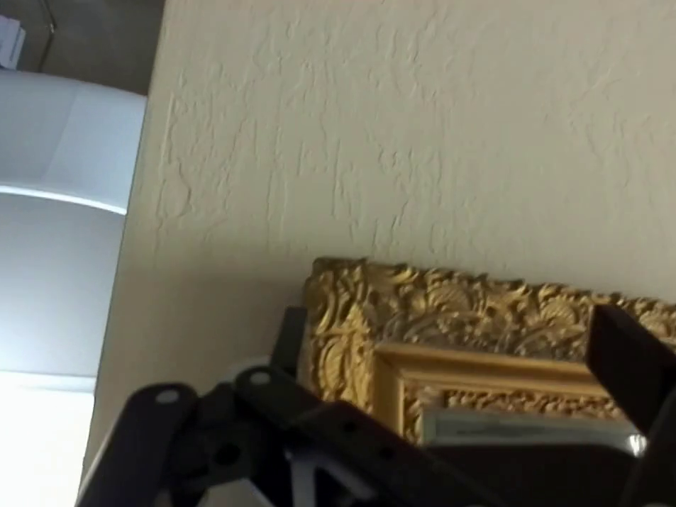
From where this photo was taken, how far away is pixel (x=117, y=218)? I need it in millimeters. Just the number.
1808
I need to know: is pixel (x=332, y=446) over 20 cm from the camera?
no
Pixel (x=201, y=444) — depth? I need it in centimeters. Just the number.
11.1
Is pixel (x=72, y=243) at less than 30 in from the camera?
no
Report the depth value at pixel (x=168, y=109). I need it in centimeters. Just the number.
29.3
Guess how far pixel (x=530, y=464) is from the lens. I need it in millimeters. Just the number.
89
